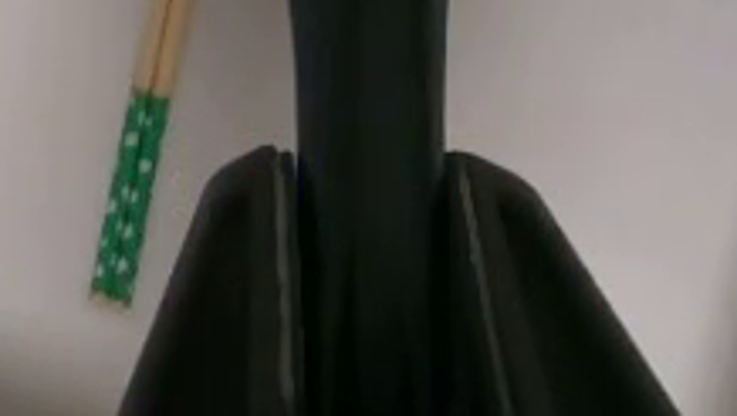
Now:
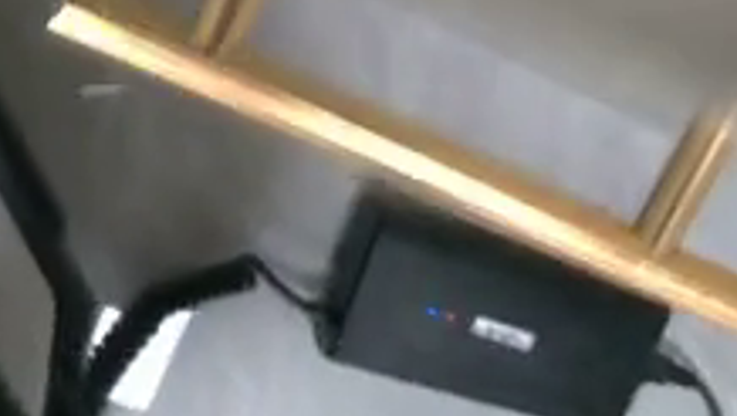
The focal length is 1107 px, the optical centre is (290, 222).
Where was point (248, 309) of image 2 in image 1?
out of view
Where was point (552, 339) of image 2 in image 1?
out of view
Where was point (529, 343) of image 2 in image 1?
out of view
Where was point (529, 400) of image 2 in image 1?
out of view
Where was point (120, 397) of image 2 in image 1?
out of view
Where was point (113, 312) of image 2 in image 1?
out of view
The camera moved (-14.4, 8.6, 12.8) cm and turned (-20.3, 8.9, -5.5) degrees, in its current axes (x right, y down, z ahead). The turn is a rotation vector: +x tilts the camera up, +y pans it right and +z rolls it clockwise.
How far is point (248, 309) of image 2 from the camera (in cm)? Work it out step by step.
Same point in image 1: out of view, so can't triangulate
Depth by eye ≈ 76.1 cm
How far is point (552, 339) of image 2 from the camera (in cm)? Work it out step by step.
Same point in image 1: out of view, so can't triangulate
Depth by eye ≈ 76.1 cm
